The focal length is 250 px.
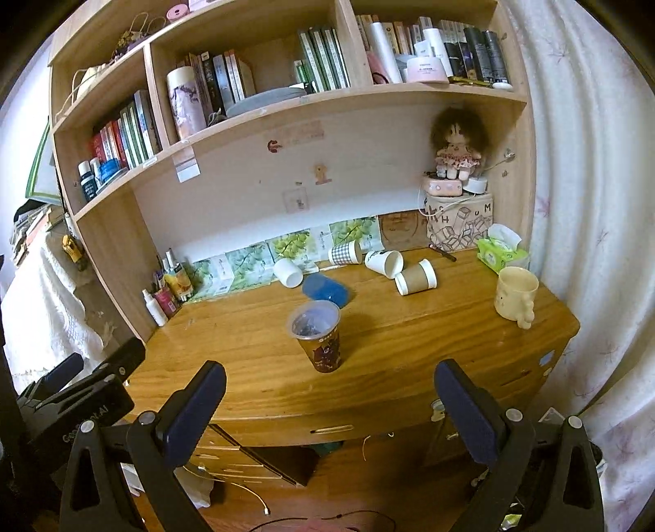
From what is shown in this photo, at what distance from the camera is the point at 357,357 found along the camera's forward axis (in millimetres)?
451

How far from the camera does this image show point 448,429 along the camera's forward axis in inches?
21.77

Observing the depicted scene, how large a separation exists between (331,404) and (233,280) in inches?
23.28

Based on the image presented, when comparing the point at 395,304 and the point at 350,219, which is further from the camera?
the point at 350,219

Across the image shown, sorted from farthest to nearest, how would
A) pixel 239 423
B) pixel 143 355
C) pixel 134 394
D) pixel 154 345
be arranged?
pixel 154 345, pixel 134 394, pixel 239 423, pixel 143 355

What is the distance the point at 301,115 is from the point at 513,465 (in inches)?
30.00

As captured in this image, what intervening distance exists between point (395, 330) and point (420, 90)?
46.2 cm

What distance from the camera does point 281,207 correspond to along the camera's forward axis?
0.726 meters

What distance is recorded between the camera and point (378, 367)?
42.2 cm

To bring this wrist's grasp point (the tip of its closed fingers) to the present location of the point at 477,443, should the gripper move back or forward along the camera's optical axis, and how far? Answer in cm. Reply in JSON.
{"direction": "back", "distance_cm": 6.4}

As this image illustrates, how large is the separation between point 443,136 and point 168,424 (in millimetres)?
801

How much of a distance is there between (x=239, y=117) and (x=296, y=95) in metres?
0.110

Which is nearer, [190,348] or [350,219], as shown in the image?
[190,348]

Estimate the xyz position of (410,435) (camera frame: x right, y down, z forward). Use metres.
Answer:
(0.333, 0.618, 0.901)

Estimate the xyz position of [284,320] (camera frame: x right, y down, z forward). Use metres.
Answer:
(-0.111, 0.075, 0.589)

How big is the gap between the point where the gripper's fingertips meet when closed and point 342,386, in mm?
304

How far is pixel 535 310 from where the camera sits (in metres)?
0.419

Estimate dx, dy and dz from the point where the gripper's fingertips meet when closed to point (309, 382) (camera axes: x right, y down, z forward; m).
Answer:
(-0.039, 0.129, 0.296)

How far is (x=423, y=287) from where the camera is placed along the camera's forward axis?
540mm

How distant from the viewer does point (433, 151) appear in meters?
0.644

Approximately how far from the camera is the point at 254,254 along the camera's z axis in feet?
2.633

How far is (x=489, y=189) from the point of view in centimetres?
59.8

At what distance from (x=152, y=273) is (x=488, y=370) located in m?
0.967

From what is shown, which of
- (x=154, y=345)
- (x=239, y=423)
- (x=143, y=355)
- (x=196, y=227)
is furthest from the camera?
(x=196, y=227)

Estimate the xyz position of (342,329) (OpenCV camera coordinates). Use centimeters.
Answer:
(2.2, 8.5, 52.4)

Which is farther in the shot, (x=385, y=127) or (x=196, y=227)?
(x=196, y=227)

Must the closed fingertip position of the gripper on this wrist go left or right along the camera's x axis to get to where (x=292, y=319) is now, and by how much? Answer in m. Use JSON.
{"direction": "left", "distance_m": 0.065}
